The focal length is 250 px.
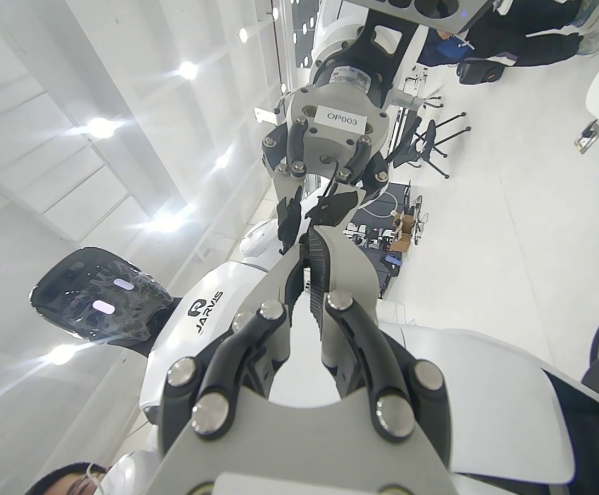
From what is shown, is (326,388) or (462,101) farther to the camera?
(462,101)

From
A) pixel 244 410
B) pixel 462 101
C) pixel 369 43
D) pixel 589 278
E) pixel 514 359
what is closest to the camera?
pixel 244 410

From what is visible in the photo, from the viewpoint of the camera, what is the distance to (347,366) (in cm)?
8.0

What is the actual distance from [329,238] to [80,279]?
56.0 cm

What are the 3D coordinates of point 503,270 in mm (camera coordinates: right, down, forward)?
(1460, 160, 1709)

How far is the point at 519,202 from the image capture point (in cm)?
165.5

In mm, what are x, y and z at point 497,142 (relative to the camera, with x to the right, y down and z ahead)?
(1742, -927, 2072)

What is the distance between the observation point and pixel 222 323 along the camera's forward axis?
15.47 inches

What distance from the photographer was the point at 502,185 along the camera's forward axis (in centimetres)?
188.9

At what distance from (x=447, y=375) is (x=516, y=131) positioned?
7.702ft

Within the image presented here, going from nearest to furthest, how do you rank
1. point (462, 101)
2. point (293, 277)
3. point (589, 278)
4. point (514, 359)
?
point (293, 277) < point (514, 359) < point (589, 278) < point (462, 101)

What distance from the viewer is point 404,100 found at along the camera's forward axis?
20.5cm

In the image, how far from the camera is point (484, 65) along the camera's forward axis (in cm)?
209.3

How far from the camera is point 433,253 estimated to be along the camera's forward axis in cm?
313.6

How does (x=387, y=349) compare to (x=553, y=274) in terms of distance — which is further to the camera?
(x=553, y=274)

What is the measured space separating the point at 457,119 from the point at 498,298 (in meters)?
2.539

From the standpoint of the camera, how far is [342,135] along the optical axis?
160 millimetres

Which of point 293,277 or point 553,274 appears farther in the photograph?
point 553,274

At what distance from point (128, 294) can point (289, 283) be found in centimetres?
52.9

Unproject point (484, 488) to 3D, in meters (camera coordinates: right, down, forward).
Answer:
(0.227, 0.295, 0.302)

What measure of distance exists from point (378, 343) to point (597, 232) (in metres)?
1.677

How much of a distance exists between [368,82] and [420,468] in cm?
21.1

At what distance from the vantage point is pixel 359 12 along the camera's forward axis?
18.4 cm
